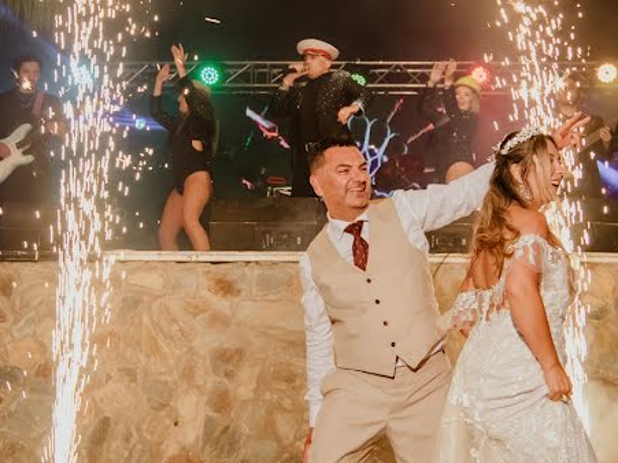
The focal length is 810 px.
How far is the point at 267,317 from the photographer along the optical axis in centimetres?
473

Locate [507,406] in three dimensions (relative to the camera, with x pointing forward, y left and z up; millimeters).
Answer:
(2746, -678, -595)

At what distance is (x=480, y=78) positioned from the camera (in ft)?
33.7

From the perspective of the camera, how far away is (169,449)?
465 centimetres

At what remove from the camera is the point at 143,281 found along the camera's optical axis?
16.0ft

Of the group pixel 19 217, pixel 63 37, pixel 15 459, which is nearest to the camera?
pixel 15 459

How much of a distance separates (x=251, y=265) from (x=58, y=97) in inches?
141

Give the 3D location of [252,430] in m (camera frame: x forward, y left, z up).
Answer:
(4.62, 0.32, -1.13)

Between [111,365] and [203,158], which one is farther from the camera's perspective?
[203,158]

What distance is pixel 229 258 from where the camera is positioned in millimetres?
4827

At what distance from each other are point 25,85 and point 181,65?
174 centimetres

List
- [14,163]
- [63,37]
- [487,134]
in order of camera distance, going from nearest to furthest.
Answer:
[14,163] < [63,37] < [487,134]

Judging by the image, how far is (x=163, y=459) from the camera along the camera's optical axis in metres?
4.64

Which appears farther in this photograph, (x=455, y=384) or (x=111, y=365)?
(x=111, y=365)

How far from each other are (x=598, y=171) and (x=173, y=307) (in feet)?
13.5

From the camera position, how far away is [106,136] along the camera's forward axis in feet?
37.1

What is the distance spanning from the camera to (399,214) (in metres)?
3.40

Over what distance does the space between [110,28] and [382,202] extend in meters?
8.68

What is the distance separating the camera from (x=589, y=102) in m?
10.9

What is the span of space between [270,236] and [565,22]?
646 centimetres

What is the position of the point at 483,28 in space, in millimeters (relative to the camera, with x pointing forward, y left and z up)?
(10370, -2264, 2646)

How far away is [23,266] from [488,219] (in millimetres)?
3115

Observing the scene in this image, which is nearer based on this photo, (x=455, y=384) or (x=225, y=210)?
(x=455, y=384)
